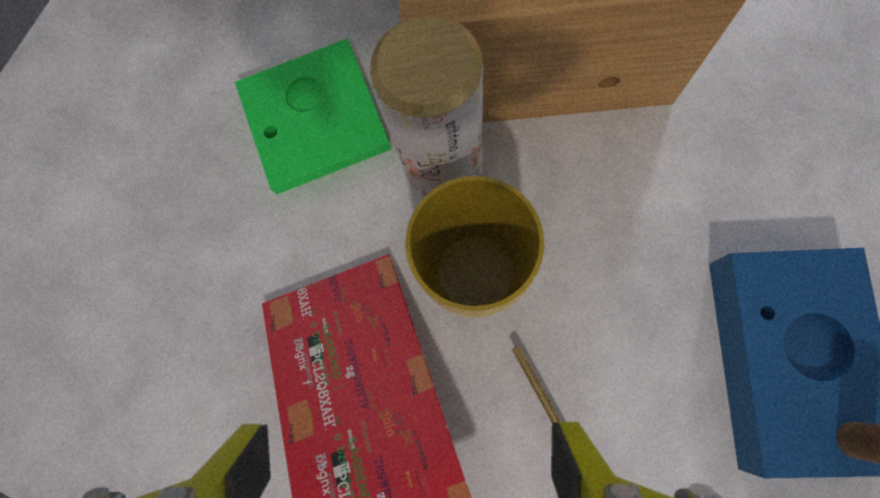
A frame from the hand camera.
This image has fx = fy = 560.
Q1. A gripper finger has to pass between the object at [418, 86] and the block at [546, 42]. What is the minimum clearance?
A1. 0.4 cm

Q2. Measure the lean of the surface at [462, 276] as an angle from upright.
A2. 90 degrees

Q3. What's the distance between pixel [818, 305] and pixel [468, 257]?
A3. 20.5 cm

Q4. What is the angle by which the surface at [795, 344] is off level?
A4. 0 degrees

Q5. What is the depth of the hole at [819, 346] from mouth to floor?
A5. 1.0 cm

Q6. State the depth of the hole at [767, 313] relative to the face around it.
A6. 1.4 cm

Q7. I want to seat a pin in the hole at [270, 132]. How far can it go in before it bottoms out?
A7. 1.0 cm

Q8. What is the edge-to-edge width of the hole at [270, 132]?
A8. 1.0 cm

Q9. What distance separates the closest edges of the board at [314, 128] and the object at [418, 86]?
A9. 1.2 cm

